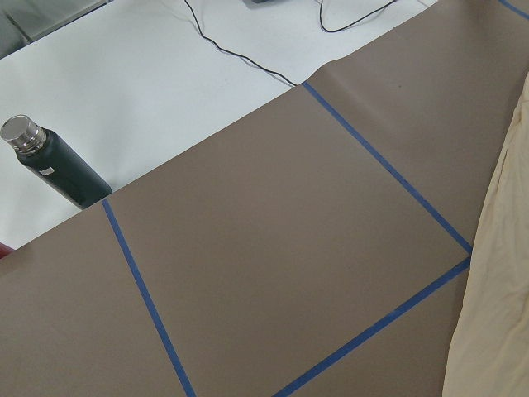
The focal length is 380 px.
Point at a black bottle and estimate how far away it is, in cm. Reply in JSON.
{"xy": [41, 149], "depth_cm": 58.8}
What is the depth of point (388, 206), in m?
0.554
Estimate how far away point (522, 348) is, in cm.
44.1
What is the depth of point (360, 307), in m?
0.495
